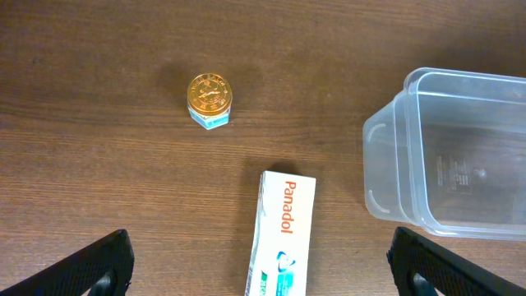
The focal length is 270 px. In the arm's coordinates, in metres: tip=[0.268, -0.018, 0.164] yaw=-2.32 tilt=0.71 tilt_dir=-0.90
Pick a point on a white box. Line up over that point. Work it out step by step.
White box: pixel (276, 279)
Going straight down, the gripper lands at: (240, 224)
Gap right in the image ≈ 0.032 m
Gap up in the image ≈ -0.044 m
Image right, in the arm's axes = (cos(yaw), sin(yaw)) = (cos(-2.32), sin(-2.32)) = (-0.681, -0.732)
Image up, in the arm's axes = (-sin(yaw), cos(yaw)) = (0.732, -0.681)
Move = gap right × image right + gap up × image up = 0.032 × (-0.681, -0.732) + (-0.044) × (0.732, -0.681) = (-0.054, 0.007) m
Goal = tip + move = (0.268, -0.018) + (-0.054, 0.007) = (0.214, -0.011) m
Distance to move = √((-0.054)² + 0.007²) = 0.054 m
Lined up before moving (within 0.02 m)? 0.054 ≥ 0.02, so no
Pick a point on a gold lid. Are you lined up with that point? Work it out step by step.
Gold lid: pixel (209, 94)
Going straight down, the gripper lands at: (240, 224)
Gap right in the image ≈ -0.033 m
Gap up in the image ≈ 0.114 m
Image right, in the arm's axes = (cos(yaw), sin(yaw)) = (cos(-2.32), sin(-2.32)) = (-0.681, -0.732)
Image up, in the arm's axes = (-sin(yaw), cos(yaw)) = (0.732, -0.681)
Move = gap right × image right + gap up × image up = -0.033 × (-0.681, -0.732) + 0.114 × (0.732, -0.681) = (0.106, -0.053) m
Goal = tip + move = (0.268, -0.018) + (0.106, -0.053) = (0.374, -0.071) m
Distance to move = √(0.106² + (-0.053)²) = 0.119 m
Lined up (within 0.02 m)? 0.119 ≥ 0.02, so no
